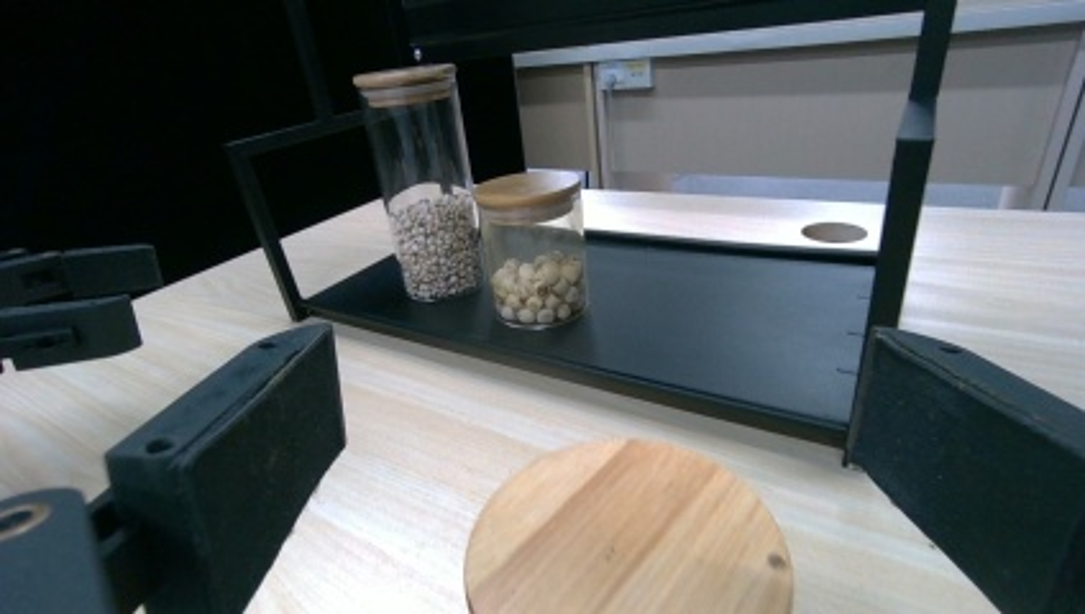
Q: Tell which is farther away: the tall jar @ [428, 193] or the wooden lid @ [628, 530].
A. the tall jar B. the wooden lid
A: A
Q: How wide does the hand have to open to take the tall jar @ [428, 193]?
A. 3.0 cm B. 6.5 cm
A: B
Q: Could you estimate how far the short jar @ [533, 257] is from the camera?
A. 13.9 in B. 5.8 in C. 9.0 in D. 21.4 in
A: A
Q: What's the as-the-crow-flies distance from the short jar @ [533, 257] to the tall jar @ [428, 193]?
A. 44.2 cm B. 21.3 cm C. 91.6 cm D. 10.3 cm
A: D
